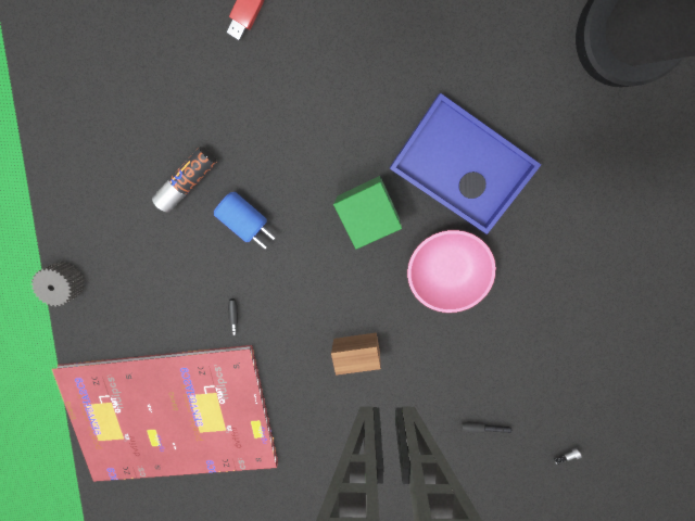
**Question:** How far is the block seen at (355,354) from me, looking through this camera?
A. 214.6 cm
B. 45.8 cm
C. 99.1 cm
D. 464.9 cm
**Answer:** B

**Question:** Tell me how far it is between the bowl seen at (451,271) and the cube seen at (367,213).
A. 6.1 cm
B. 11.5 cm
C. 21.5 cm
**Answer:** B

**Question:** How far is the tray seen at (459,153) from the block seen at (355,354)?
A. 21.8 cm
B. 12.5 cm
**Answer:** A

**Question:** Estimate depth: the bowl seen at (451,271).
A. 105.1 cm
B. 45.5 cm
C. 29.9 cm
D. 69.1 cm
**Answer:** B

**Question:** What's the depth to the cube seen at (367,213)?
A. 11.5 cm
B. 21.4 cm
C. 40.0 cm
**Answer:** C

